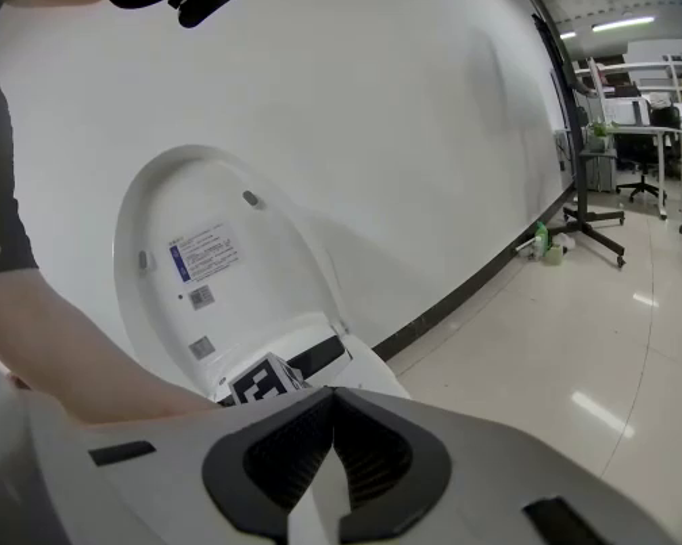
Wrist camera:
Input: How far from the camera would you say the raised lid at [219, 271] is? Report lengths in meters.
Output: 0.389 m
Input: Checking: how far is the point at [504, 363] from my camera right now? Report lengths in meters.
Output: 0.666 m
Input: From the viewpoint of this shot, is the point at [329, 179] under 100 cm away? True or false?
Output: true
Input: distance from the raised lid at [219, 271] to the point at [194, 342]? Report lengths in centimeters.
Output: 16.7 cm
